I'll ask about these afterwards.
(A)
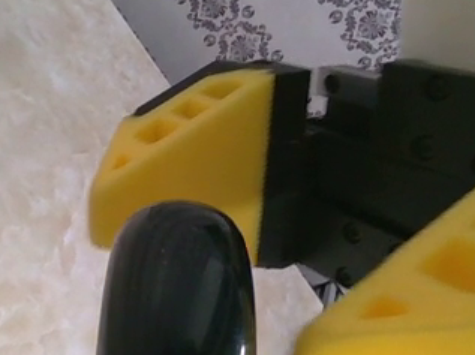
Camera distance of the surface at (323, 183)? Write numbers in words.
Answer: Eighteen centimetres
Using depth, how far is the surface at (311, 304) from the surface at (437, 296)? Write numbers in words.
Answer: Sixty-two centimetres
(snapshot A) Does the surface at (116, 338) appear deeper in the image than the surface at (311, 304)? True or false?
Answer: False
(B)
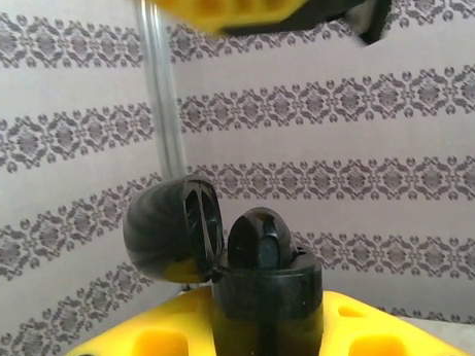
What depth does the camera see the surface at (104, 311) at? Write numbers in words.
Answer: Sixty-eight centimetres
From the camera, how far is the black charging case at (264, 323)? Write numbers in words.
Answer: Seven centimetres
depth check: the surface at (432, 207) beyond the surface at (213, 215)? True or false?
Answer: True
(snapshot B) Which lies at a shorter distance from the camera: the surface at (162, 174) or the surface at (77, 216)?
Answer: The surface at (77, 216)
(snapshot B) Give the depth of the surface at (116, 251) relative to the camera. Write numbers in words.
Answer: Seventy centimetres
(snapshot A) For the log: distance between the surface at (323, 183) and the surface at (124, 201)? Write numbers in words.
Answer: Seven centimetres
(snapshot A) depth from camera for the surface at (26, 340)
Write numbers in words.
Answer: Thirty-three centimetres
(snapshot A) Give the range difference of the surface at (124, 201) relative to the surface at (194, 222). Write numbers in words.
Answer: Six centimetres
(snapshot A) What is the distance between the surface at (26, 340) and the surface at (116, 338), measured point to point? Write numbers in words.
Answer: Thirty centimetres
